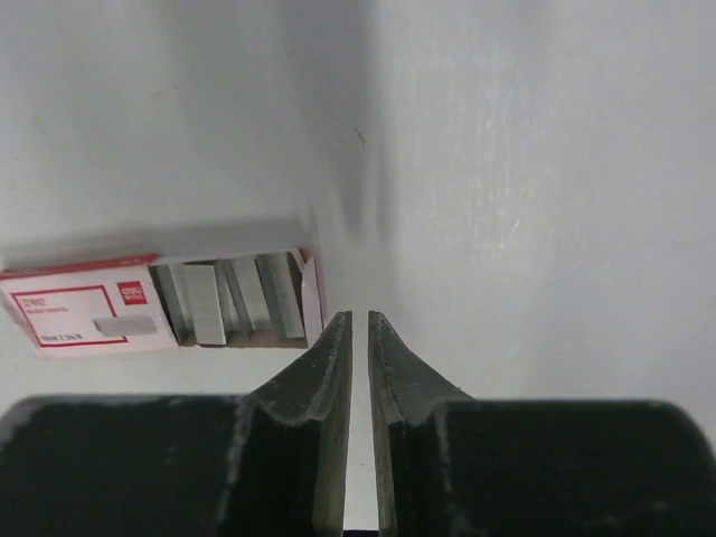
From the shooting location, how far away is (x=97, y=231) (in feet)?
0.539

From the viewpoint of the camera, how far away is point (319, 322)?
0.170 m

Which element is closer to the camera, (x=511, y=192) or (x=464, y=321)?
(x=511, y=192)

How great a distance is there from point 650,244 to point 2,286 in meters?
0.239

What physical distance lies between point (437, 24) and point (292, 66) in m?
0.045

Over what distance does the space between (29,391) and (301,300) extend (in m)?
0.148

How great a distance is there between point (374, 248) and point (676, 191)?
10.2 cm

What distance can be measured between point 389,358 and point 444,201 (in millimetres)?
70

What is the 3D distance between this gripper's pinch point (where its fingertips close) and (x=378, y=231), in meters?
0.033

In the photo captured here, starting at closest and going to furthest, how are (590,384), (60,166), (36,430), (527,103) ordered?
1. (36,430)
2. (527,103)
3. (60,166)
4. (590,384)

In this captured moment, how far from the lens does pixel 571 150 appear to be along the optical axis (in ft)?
0.455

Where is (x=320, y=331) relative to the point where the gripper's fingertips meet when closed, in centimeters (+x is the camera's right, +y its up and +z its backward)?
(-1.5, -0.6, -2.0)

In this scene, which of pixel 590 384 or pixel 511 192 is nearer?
pixel 511 192

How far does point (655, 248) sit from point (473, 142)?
0.075 metres

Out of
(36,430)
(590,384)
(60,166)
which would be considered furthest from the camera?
(590,384)

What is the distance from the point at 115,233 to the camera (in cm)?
16.4

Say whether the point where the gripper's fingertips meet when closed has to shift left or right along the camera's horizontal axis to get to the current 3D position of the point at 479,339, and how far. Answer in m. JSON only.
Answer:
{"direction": "right", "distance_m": 0.047}

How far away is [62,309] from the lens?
6.61 inches

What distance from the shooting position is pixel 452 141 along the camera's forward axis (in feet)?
0.462

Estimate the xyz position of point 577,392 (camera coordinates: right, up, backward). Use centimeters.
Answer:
(9.0, -5.0, -18.1)

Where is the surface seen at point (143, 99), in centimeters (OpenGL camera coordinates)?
(-7.2, 5.7, -14.2)

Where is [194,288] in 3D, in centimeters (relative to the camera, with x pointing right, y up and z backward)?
(-6.3, -0.6, -16.2)

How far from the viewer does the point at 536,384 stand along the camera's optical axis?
0.181 m

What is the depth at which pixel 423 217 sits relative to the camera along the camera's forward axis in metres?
0.153

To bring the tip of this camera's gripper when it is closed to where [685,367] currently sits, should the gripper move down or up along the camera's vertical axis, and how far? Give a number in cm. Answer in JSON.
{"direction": "down", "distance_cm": 2.1}

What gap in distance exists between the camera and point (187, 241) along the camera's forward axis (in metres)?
0.164

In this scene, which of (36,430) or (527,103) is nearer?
(36,430)
